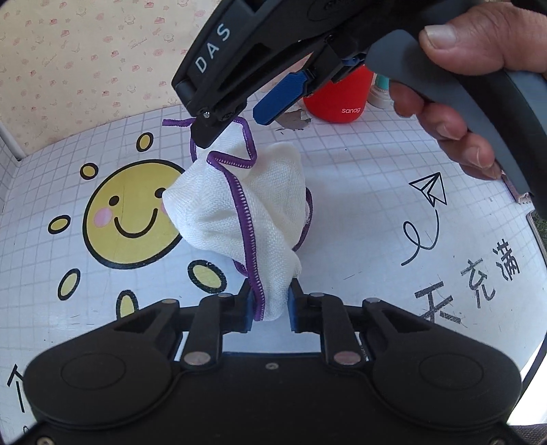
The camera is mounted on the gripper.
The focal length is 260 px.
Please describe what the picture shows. The picture shows a black gripper near a white cloth with purple edging on a white covering printed with cheerful drawings, while a hand holds a black and grey device above it.
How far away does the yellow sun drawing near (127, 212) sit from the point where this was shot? 0.202 metres
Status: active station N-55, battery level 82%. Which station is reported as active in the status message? The active station is N-55.
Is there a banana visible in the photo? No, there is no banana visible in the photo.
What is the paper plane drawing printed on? The paper plane drawing is printed on the white table covering.
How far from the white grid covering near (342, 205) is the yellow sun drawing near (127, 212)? 0.194 metres
